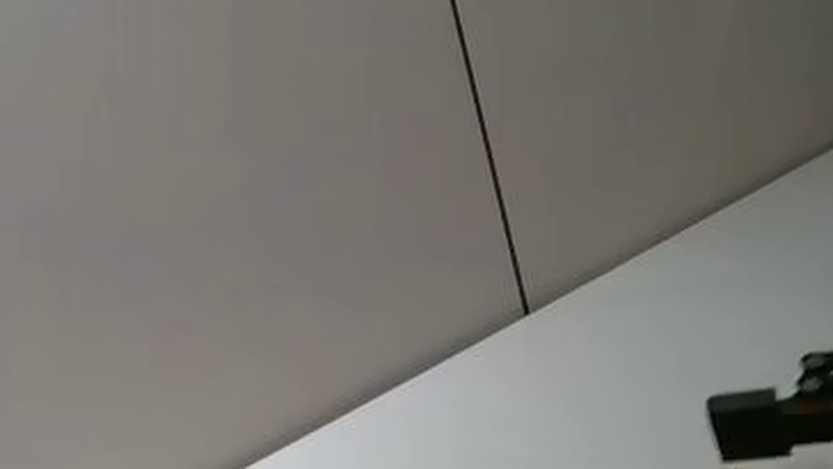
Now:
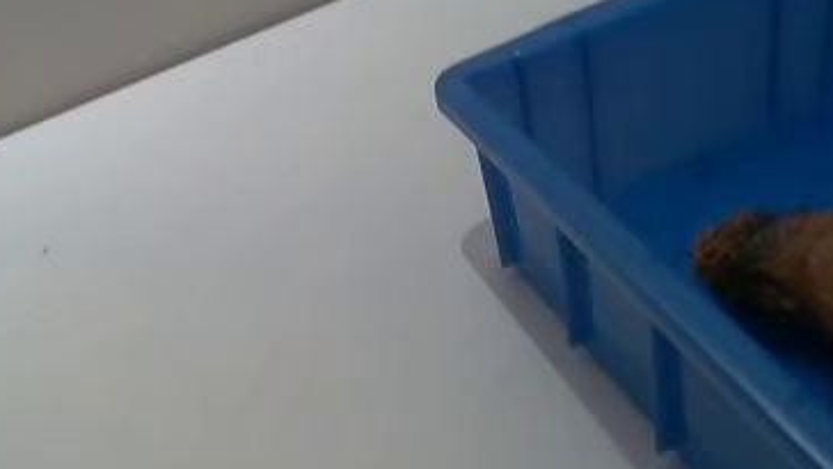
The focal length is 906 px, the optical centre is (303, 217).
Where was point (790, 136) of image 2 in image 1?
out of view
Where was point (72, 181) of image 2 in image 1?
out of view
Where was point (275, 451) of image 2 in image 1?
out of view
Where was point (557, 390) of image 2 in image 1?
out of view
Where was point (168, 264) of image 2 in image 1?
out of view
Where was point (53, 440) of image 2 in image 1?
out of view
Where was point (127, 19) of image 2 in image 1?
out of view
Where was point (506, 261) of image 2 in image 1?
out of view
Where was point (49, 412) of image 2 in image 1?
out of view
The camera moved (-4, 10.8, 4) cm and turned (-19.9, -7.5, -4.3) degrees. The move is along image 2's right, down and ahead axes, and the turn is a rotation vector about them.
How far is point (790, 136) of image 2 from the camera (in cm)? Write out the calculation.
In image 1: out of view, so can't triangulate
Depth ≈ 31.4 cm
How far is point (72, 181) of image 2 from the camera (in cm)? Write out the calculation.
In image 1: out of view, so can't triangulate
Depth ≈ 42.6 cm
